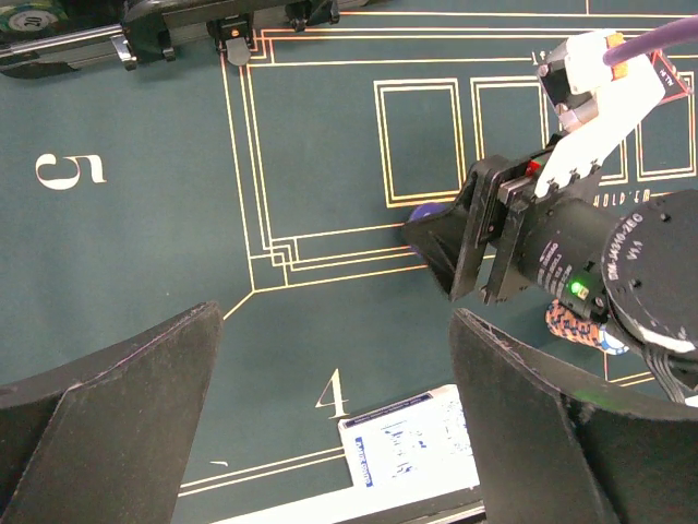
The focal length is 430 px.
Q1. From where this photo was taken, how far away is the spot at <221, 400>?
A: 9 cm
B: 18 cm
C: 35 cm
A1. C: 35 cm

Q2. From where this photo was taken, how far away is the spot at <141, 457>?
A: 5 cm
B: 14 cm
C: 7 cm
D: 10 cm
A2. D: 10 cm

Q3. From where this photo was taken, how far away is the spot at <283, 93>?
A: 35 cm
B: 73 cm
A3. A: 35 cm

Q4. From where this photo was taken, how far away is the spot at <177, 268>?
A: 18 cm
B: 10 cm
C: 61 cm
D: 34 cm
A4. D: 34 cm

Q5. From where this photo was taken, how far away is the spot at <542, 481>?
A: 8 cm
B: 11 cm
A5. A: 8 cm

